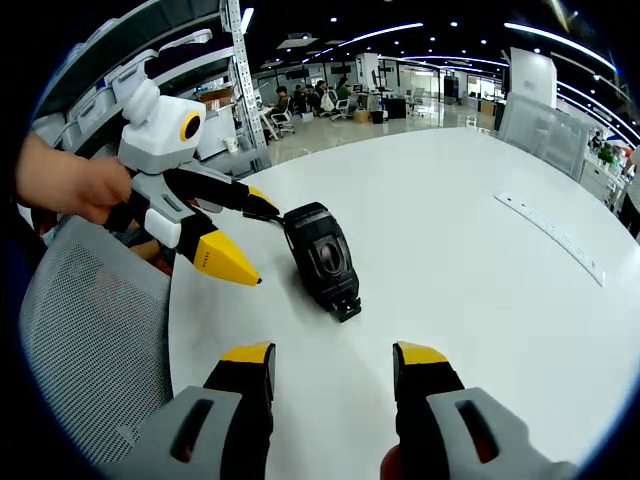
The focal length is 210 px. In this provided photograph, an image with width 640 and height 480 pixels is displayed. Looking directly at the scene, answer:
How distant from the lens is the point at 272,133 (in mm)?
3999

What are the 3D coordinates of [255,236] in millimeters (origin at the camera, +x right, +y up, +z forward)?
(-114, 14, 318)

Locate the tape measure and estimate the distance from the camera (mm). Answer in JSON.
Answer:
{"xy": [322, 259], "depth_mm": 186}

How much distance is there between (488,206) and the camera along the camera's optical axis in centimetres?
29.0

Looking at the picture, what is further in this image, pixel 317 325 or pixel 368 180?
pixel 368 180

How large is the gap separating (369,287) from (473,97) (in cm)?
674.7

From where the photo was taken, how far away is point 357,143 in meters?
0.593

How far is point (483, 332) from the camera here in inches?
6.02

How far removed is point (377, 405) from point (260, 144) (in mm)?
1049

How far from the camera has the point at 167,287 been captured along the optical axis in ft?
0.878

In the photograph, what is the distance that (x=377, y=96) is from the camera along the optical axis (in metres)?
3.901

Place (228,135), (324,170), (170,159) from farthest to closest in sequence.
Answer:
(228,135) → (324,170) → (170,159)

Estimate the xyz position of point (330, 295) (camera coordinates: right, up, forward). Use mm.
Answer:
(2, -46, 193)

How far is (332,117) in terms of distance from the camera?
4.589 m

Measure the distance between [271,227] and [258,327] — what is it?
0.172m

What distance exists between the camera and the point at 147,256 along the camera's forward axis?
2.113ft

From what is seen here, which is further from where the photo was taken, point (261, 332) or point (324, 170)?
point (324, 170)

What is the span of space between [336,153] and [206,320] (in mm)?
502
